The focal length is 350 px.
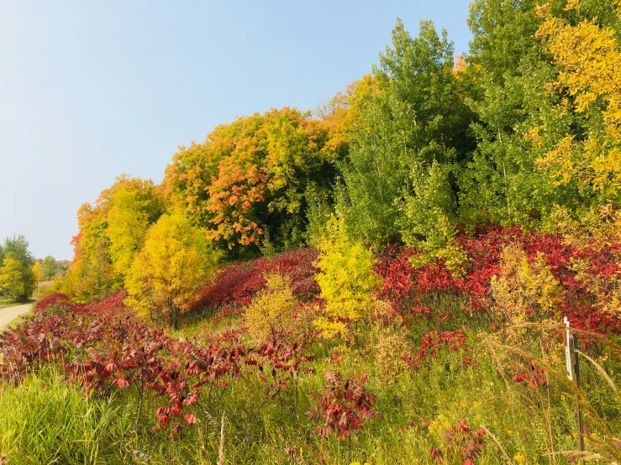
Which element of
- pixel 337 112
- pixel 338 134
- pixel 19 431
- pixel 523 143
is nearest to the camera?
pixel 19 431

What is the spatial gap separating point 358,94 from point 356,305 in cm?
2097

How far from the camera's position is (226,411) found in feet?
14.6

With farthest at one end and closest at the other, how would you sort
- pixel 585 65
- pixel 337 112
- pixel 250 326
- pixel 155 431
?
pixel 337 112 > pixel 250 326 > pixel 585 65 > pixel 155 431

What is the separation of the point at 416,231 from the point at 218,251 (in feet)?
50.7

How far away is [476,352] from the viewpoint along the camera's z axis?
5.91m

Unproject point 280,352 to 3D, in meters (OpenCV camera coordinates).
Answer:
(-0.37, 1.48, 4.32)

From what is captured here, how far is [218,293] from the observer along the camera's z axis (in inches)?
642

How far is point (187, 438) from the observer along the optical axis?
400 cm

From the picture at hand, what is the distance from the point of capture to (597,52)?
5574 millimetres

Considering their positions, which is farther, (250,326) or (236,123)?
(236,123)

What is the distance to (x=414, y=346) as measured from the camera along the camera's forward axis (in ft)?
22.9

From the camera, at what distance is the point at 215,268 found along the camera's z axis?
1717cm

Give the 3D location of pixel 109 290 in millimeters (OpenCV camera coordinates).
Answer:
(-15060, 4379, 26156)

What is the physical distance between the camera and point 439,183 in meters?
11.0

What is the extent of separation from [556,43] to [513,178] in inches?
255

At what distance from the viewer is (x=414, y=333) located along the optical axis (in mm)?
7574

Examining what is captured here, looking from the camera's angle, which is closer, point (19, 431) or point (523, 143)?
point (19, 431)

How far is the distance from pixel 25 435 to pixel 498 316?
24.1 feet

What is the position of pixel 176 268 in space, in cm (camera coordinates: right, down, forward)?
(-525, 139, 1362)

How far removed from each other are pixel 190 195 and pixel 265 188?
5951 millimetres

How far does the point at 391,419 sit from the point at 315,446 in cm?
96

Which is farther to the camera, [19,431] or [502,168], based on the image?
[502,168]
